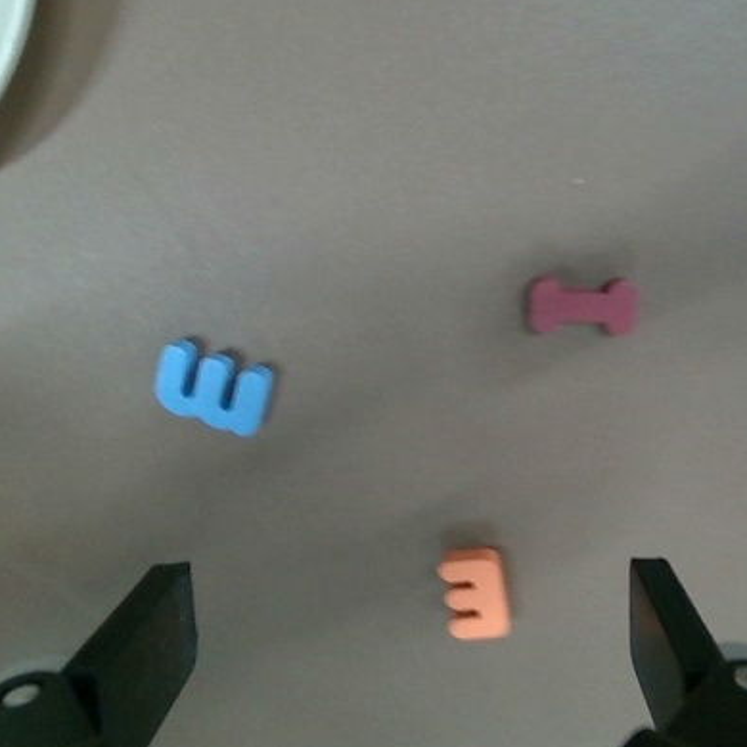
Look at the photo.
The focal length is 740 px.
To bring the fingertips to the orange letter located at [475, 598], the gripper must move 0.017 m to the right, 0.054 m down and 0.089 m forward.
